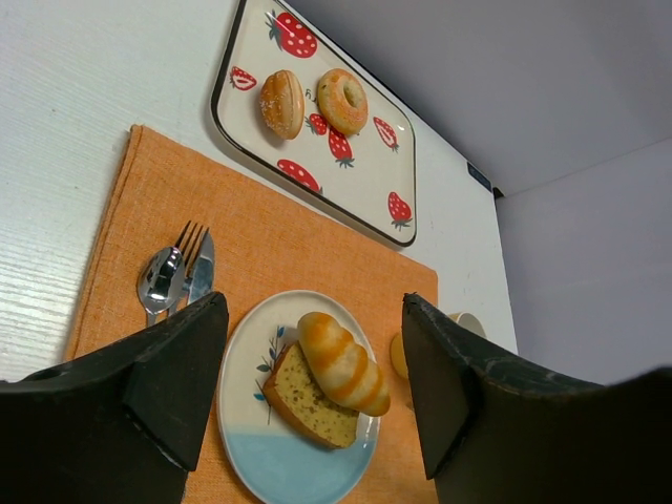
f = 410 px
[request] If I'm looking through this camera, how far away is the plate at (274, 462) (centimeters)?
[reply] about 36.1 centimetres
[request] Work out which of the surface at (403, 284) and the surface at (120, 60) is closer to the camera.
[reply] the surface at (120, 60)
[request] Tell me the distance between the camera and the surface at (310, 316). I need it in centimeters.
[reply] about 38.4 centimetres
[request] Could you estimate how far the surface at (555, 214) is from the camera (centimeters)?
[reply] about 90.1 centimetres
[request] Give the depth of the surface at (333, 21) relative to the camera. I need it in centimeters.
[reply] about 66.3 centimetres
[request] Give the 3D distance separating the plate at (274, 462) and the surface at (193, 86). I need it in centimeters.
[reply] about 38.0 centimetres
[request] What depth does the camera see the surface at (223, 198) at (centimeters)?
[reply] about 40.1 centimetres
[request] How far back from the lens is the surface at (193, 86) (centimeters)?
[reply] about 43.3 centimetres
